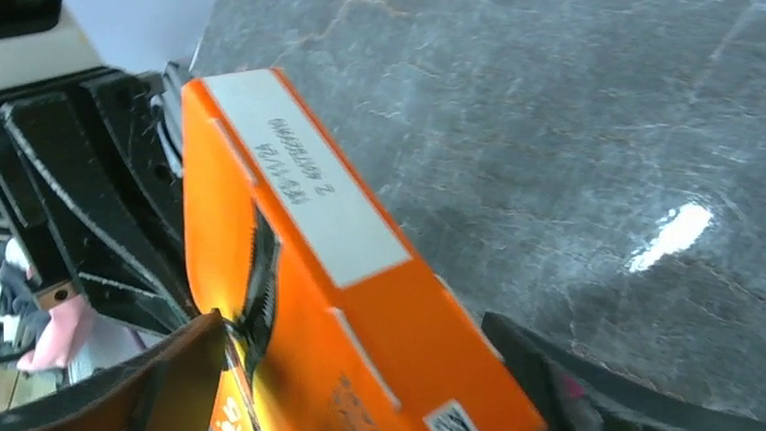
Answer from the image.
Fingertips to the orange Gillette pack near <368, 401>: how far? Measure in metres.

It's 0.065 metres.

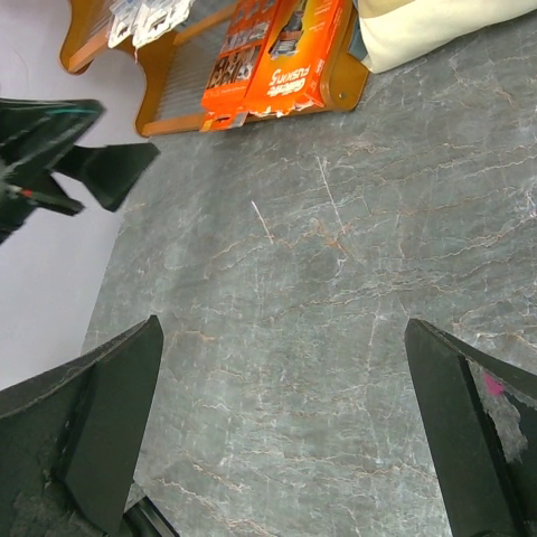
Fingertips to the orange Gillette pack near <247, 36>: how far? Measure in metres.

It's 0.431 metres.

